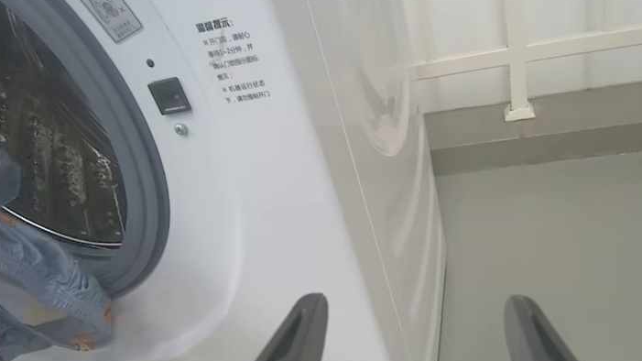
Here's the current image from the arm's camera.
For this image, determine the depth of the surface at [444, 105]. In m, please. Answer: Approx. 1.118 meters.
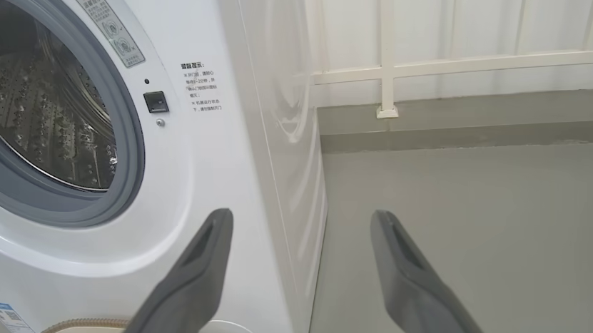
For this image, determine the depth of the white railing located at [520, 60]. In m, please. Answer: Approx. 0.983 meters.
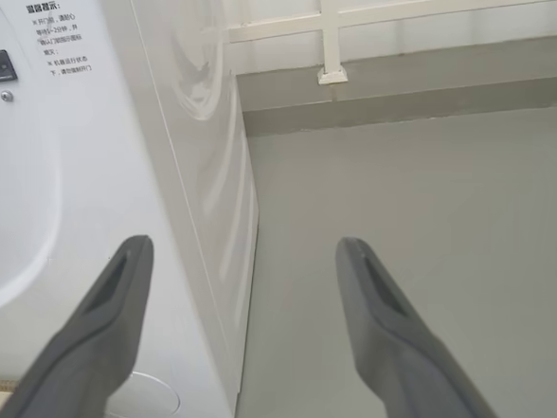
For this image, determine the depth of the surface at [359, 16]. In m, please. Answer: Approx. 1.017 meters.
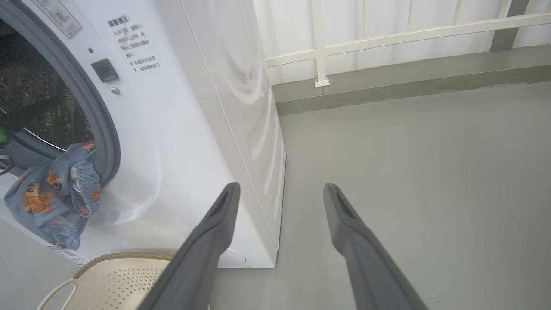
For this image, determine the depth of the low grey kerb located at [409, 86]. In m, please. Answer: Approx. 0.839 meters.
